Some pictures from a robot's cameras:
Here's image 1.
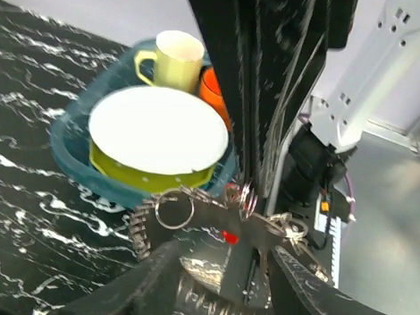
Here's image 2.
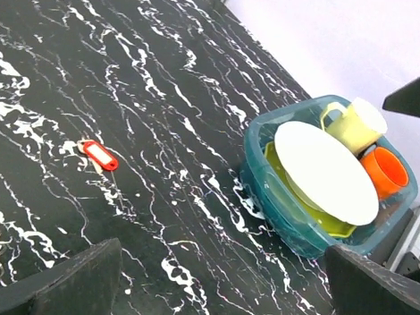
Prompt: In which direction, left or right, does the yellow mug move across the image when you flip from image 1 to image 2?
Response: right

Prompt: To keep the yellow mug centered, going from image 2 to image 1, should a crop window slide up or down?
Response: up

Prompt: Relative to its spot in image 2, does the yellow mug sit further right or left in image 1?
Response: left

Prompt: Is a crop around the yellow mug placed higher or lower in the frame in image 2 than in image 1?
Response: lower

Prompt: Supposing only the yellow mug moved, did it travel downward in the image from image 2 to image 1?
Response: no

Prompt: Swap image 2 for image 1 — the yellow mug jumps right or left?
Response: left

